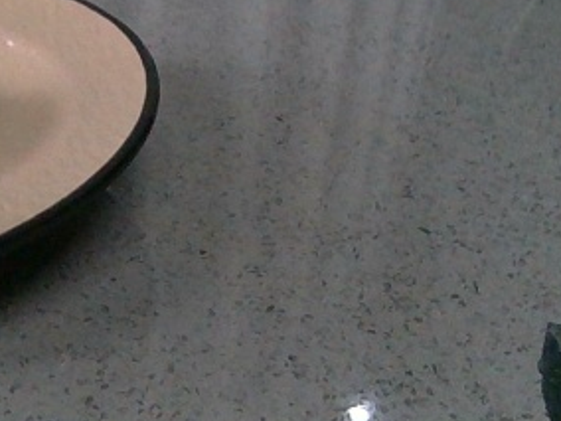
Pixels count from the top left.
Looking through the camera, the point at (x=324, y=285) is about 26.5 centimeters away.
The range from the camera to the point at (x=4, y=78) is 30.2 centimeters.
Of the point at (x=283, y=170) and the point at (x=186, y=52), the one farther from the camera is the point at (x=186, y=52).
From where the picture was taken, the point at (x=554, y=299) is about 27.3 centimeters away.
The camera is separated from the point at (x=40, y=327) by 23.4 centimeters.
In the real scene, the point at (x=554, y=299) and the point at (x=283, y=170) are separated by 10.6 centimeters, point to point.
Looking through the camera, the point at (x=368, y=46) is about 42.2 centimeters away.
